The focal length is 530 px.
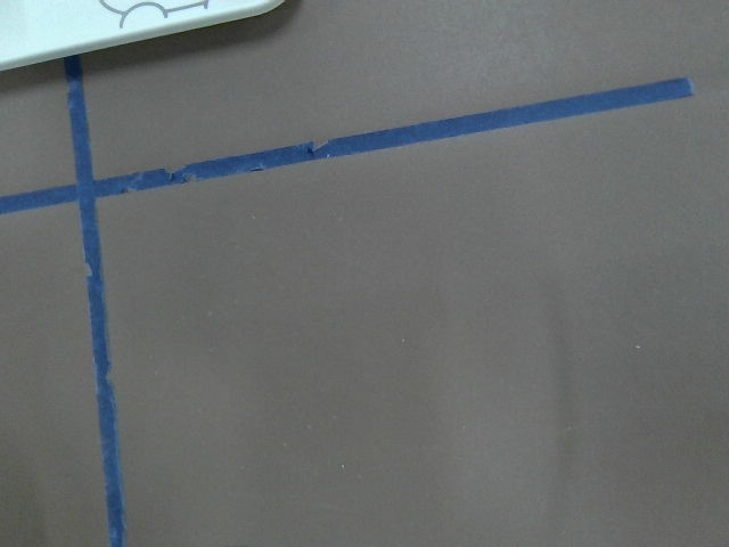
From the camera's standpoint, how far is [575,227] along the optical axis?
0.266 m

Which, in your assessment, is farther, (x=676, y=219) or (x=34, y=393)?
(x=34, y=393)

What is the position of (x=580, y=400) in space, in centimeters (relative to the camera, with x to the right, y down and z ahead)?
(10.6, 6.4, 26.1)

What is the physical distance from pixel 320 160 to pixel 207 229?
72 mm

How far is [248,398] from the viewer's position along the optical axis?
27.9 cm

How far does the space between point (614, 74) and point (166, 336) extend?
0.272m

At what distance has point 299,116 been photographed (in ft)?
0.935

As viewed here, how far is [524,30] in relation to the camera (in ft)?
0.902

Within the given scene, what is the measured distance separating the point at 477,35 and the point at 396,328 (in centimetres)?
16.0

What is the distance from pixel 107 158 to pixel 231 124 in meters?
0.074

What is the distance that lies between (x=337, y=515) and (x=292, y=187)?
17.3 centimetres

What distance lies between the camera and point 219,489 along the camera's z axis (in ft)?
0.911

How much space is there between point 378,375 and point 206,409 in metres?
0.094

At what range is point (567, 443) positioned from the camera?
261 millimetres

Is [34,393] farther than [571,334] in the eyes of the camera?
Yes

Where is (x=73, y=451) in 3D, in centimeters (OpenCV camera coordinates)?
(-16.0, 9.8, 28.7)

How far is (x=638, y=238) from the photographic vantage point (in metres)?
0.263

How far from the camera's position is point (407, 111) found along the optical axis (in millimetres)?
279

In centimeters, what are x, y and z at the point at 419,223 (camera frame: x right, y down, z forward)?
(2.8, -2.5, 27.5)

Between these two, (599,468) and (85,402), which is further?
(85,402)

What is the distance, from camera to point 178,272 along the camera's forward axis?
0.287m
